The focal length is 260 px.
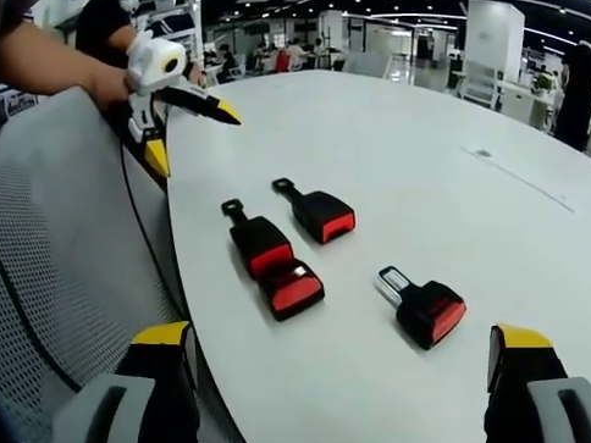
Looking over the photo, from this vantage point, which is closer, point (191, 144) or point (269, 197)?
point (269, 197)

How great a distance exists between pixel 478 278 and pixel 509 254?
0.08 m

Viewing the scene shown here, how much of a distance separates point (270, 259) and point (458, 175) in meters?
0.40

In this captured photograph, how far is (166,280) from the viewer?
0.939 ft

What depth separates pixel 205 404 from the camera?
0.541 feet

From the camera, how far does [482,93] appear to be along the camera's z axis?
8.928 feet

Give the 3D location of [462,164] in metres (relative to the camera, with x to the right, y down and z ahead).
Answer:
(0.355, -0.127, 0.467)

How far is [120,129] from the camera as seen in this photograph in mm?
274

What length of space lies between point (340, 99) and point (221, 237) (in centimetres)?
82.3

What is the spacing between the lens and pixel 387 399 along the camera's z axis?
0.15 meters

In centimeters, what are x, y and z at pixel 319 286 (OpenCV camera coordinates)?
(2.1, 5.9, 22.9)

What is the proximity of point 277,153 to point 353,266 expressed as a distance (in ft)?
1.11

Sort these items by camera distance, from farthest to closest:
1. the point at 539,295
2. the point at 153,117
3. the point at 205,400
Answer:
1. the point at 153,117
2. the point at 539,295
3. the point at 205,400

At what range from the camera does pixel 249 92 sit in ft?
3.81

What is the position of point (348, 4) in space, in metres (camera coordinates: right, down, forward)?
(1.196, -6.012, 5.174)

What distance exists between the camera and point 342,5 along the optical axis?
5.23m

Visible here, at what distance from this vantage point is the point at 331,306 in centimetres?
23.3

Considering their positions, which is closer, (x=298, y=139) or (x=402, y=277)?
(x=402, y=277)

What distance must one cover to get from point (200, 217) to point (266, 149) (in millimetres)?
256

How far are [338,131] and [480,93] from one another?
3.73 m

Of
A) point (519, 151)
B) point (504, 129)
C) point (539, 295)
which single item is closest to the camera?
point (539, 295)

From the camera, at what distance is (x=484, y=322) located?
0.19m

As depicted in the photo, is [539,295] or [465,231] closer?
[539,295]
